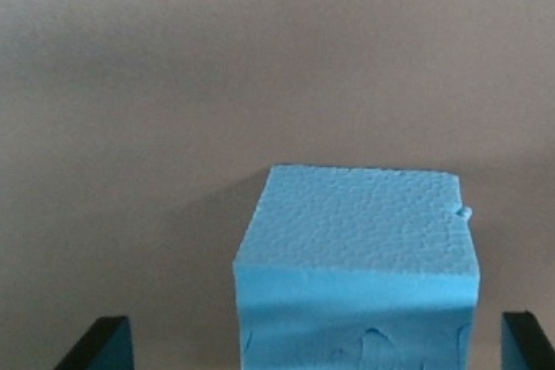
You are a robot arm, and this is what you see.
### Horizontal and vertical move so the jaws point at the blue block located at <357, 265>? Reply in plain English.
The move is 0.4 inches right and 0.9 inches up.

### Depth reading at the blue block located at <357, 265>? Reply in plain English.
Looks like 5.7 inches.

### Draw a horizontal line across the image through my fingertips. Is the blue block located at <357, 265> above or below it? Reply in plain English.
In the image, the blue block located at <357, 265> is above the fingertips.

